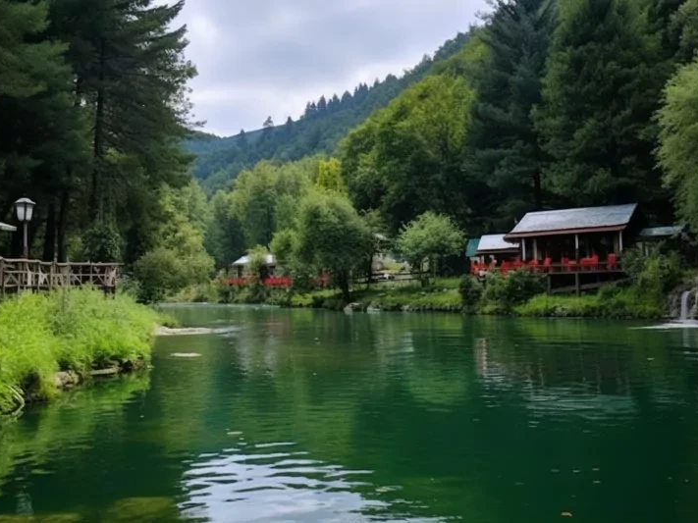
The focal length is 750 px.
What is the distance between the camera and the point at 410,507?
8.67 meters

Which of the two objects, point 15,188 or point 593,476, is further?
point 15,188

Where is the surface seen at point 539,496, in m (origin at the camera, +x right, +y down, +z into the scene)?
(2.27, 2.81, 9.02)

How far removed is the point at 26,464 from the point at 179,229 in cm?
4992

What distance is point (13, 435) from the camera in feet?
42.2

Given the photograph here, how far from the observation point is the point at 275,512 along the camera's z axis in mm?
8616

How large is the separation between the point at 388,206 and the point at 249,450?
205ft

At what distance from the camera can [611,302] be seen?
4274 centimetres

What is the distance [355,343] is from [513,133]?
39374 millimetres

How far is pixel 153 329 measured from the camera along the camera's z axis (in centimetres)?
3214

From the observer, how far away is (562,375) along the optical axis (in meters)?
19.4

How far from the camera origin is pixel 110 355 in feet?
67.6

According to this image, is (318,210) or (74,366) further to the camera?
(318,210)

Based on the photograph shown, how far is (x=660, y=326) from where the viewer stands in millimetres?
34818

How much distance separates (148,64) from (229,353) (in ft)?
64.2

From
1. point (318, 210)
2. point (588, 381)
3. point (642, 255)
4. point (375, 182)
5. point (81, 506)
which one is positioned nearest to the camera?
point (81, 506)

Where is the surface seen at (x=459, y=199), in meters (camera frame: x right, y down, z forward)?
(10.37, -5.79, 70.49)

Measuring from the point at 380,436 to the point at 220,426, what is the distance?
10.2 ft

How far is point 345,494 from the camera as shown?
30.4 ft

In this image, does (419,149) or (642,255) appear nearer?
(642,255)

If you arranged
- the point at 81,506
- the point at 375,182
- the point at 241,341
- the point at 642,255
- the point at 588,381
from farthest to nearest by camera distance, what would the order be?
1. the point at 375,182
2. the point at 642,255
3. the point at 241,341
4. the point at 588,381
5. the point at 81,506

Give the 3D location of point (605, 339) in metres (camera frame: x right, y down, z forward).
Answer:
(9.92, 3.00, 29.30)

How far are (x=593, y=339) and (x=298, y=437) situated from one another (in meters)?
19.4
